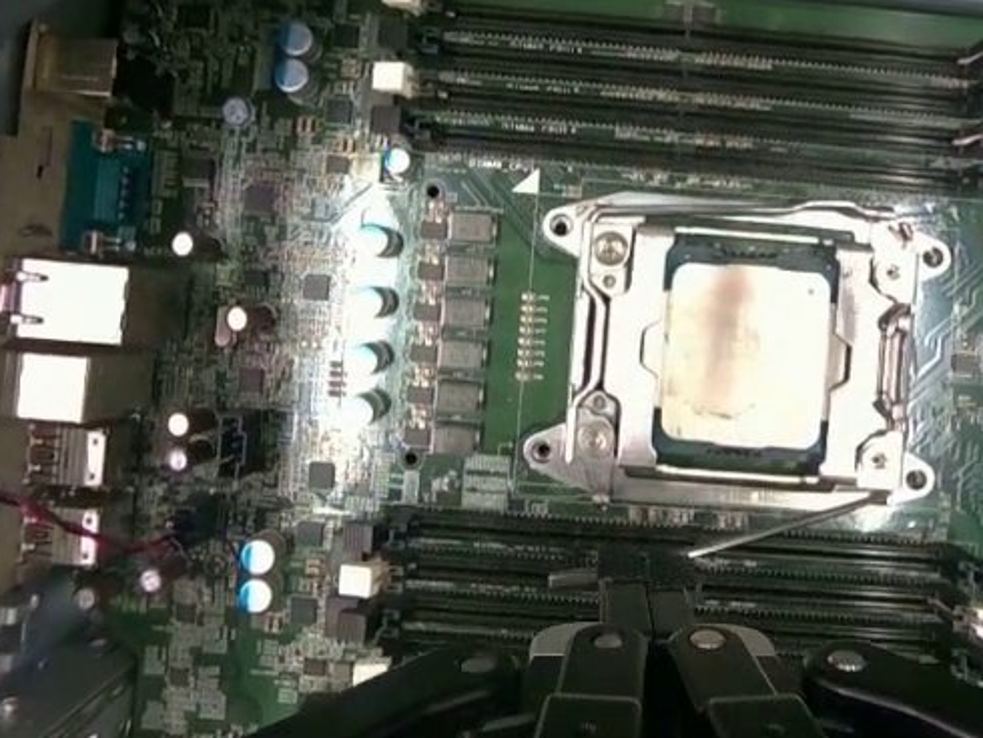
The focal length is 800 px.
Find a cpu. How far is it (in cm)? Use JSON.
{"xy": [745, 349], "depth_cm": 19.4}
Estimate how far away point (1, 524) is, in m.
0.172
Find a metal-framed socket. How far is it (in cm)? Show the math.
Position in the image: (598, 370)
Opposite edges: (573, 342), (909, 363)
Size in the image = sqrt((909 - 573)**2 + (363 - 342)**2) = 337 px
Real size ~ 8.4 cm
Distance = focal length * real size / size in the image = 800 * 8.4 / 337 = 19.9 cm
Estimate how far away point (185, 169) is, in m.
0.198
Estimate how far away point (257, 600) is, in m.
0.189
